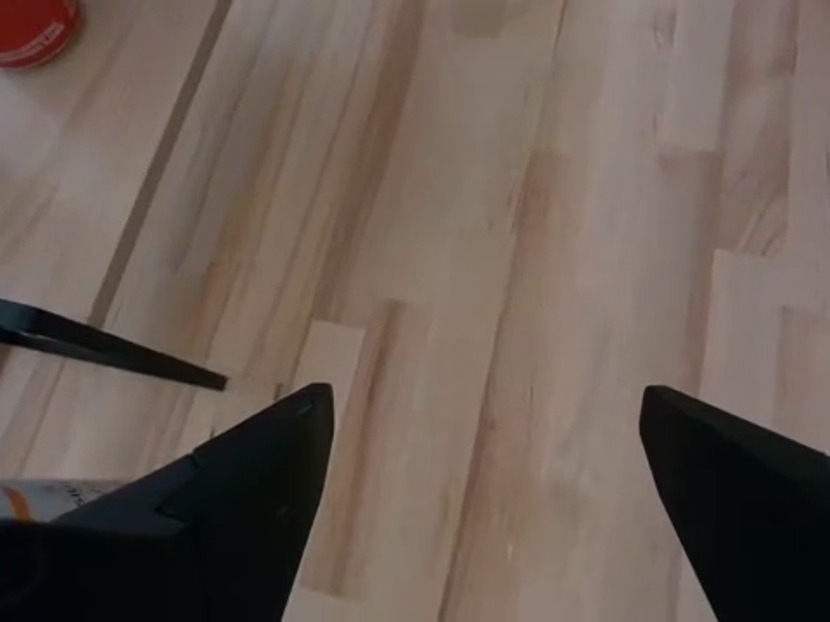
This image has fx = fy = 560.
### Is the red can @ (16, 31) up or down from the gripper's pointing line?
up

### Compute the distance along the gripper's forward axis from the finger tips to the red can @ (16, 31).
234 mm

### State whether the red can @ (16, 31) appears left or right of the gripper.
left

